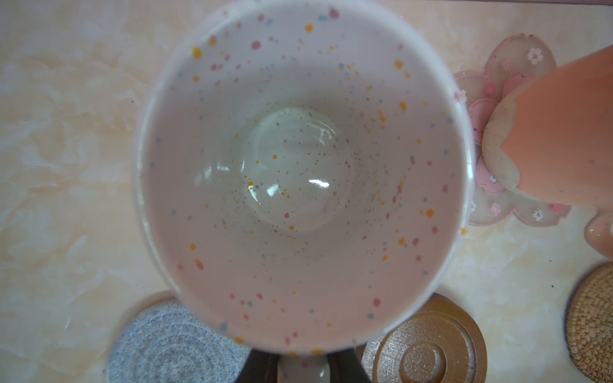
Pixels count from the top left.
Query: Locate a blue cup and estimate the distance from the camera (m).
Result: I don't see a blue cup.
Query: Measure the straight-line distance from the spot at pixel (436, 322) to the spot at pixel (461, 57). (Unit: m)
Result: approximately 0.205 m
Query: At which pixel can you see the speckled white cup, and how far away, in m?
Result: (299, 166), 0.135 m
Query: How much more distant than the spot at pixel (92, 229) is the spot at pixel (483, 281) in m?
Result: approximately 0.038 m
